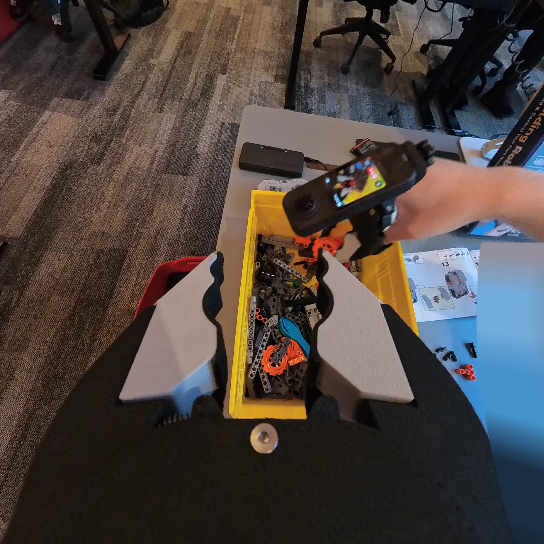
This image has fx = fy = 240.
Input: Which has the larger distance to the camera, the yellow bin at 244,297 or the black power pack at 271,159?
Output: The black power pack.
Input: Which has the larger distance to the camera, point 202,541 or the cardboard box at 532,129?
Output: The cardboard box at 532,129.
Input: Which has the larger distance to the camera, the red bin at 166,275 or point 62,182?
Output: Point 62,182.
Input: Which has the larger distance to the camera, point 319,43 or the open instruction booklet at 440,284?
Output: Point 319,43.
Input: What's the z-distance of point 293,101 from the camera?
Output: 165.8 centimeters.
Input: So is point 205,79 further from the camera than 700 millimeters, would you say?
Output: Yes.
